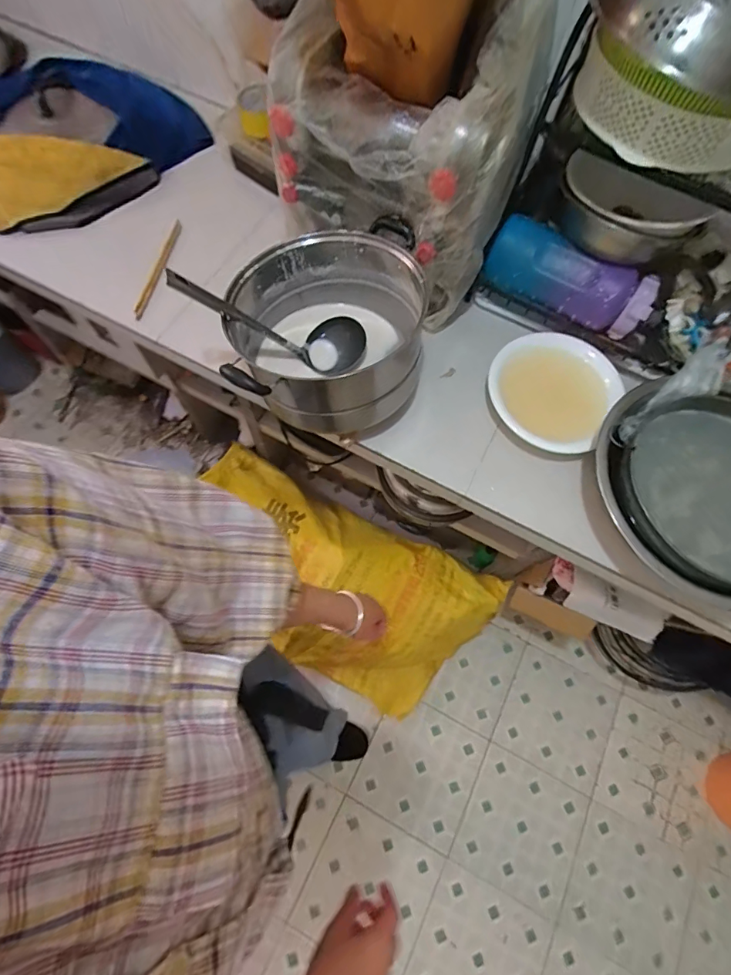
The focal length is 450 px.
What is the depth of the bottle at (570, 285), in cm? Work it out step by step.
Edge pixels: (491, 244), (649, 315)
True span: about 29.0 cm
Span in the image = sqrt((649 - 491)^2 + (315 - 244)^2) = 173 px
Depth = focal length * true span / span in the image = 450 * 29.0 / 173 = 75.4 cm
